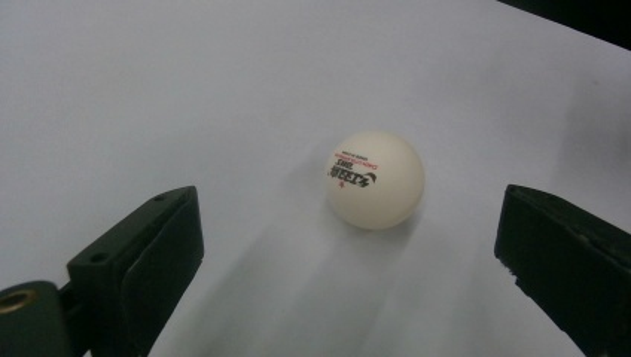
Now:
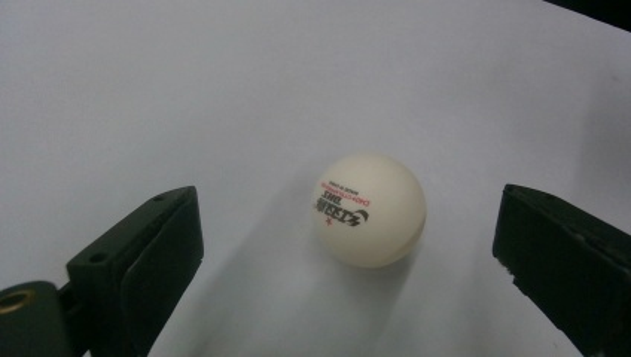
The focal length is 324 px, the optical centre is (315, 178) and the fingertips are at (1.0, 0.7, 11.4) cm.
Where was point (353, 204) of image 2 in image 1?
[363, 168]
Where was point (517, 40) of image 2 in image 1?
[506, 46]
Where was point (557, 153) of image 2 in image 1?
[542, 146]
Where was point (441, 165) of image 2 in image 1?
[437, 152]
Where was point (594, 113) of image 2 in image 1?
[576, 112]
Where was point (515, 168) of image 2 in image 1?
[504, 157]
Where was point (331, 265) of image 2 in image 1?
[341, 231]
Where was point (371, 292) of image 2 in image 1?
[377, 254]
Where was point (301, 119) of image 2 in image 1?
[310, 109]
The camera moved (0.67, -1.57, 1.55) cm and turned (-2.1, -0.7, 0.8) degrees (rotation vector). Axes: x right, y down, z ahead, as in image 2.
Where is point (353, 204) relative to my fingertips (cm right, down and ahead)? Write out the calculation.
Match in image 1: (363, 168)
Lens distortion: small
Corrected for the turn = (363, 168) rotated by (2.1, 0.7, -0.8) degrees = (367, 155)
Shift in y = 155 − 204 = -49 px
Pixels from centre = 155 − 178 = -23 px
Depth = (focal length × move down − pixels from centre × move ahead) ÷ shift = (324 × (-1.57) − (-23) × 1.55) ÷ (-49) = (-508.68 − (-35.65)) ÷ (-49) = -473.03 ÷ (-49) = 9.7 cm
Right of the camera = (x − centre x) × depth ÷ focal length = (353 − 315) × 9.7 ÷ 324 = 1.1 cm
Down from the camera = (y − centre y) × depth ÷ focal length = (204 − 178) × 9.7 ÷ 324 = 0.8 cm
From the fingertips = (right, down, depth) − fingertips = (1.1, 0.8, 9.7) − (1.0, 0.7, 11.4) = (0.1, 0.1, -1.7) cm
Would closing now pinch that exact spot? yes
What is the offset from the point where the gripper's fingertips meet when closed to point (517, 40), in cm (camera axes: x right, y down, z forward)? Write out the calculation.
Match in image 1: (506, 46)
Lens distortion: small
Corrected for the turn = (506, 46) rotated by (2.1, 0.7, -0.8) degrees = (513, 28)
Shift in y = 28 − 40 = -12 px
Pixels from centre = 28 − 178 = -150 px
Depth = (focal length × move down − pixels from centre × move ahead) ÷ shift = (324 × (-1.57) − (-150) × 1.55) ÷ (-12) = (-508.68 − (-232.5)) ÷ (-12) = -276.18 ÷ (-12) = 23.0 cm
Right of the camera = (x − centre x) × depth ÷ focal length = (517 − 315) × 23.0 ÷ 324 = 14.3 cm
Down from the camera = (y − centre y) × depth ÷ focal length = (40 − 178) × 23.0 ÷ 324 = -9.8 cm
From the fingertips = (right, down, depth) − fingertips = (14.3, -9.8, 23.0) − (1.0, 0.7, 11.4) = (13.3, -10.5, 11.6) cm
Would closing now pinch that exact spot? no
